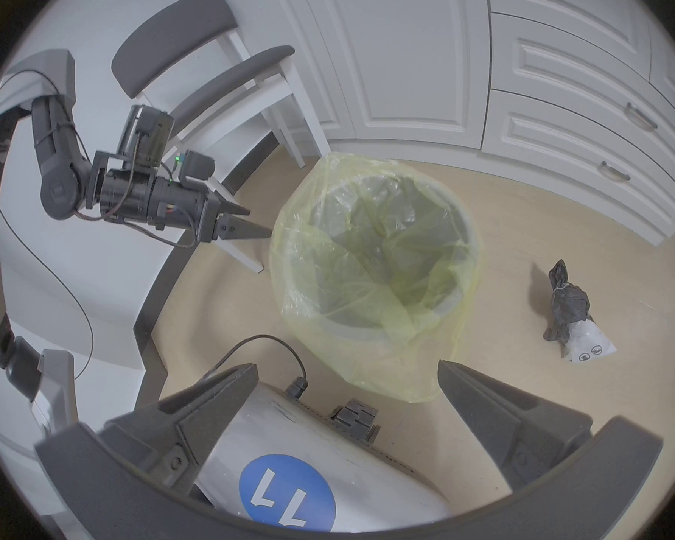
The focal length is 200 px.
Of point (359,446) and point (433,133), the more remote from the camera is point (433,133).
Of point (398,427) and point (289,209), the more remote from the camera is point (398,427).
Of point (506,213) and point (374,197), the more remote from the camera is point (506,213).
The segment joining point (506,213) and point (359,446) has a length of 23.3in.
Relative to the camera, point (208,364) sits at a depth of 19.7in.
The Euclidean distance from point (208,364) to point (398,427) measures 21.5in.
